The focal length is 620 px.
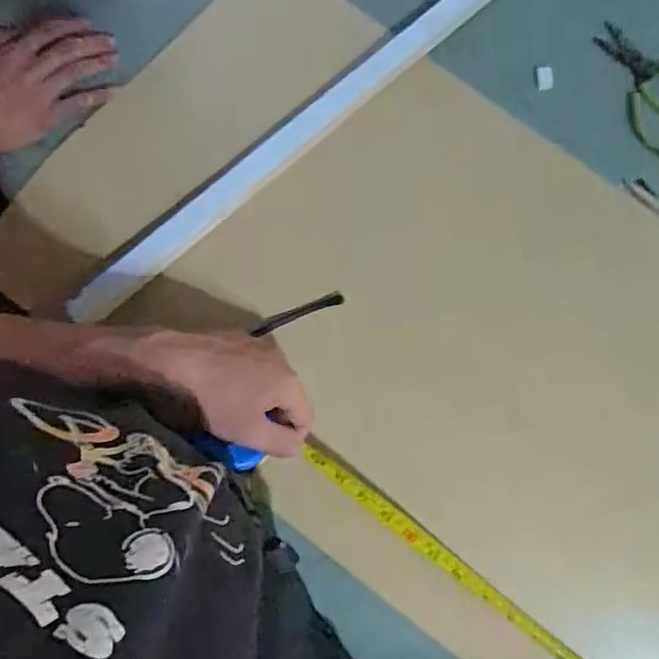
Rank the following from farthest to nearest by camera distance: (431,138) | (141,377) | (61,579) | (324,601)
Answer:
1. (431,138)
2. (324,601)
3. (141,377)
4. (61,579)

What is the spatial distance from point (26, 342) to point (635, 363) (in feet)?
1.720

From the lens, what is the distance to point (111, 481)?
30.8 centimetres

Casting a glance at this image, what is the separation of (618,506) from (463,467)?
16.0cm

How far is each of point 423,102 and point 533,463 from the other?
14.98 inches

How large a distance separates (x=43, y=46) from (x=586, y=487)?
0.688m

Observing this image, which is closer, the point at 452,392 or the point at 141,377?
the point at 141,377

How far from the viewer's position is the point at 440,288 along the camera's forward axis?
59.6cm

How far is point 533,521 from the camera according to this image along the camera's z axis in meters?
0.622

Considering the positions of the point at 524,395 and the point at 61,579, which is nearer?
the point at 61,579

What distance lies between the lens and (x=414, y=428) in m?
0.643

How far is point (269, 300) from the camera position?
60.1 cm

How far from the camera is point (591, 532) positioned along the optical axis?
1.970ft

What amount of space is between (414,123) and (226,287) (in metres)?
0.235

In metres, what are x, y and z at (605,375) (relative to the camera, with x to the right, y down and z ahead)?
(0.277, 0.046, 0.600)

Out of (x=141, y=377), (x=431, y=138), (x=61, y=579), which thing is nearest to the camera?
(x=61, y=579)

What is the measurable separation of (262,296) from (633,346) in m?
0.364

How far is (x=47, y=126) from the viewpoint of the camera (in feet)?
2.122

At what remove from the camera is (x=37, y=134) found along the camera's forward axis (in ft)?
2.122

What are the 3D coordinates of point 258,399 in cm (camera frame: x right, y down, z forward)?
(-5.4, 5.6, 49.2)

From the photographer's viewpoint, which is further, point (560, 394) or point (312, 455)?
point (560, 394)

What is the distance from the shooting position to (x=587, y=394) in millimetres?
611

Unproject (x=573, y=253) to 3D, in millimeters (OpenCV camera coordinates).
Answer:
(228, -71, 566)
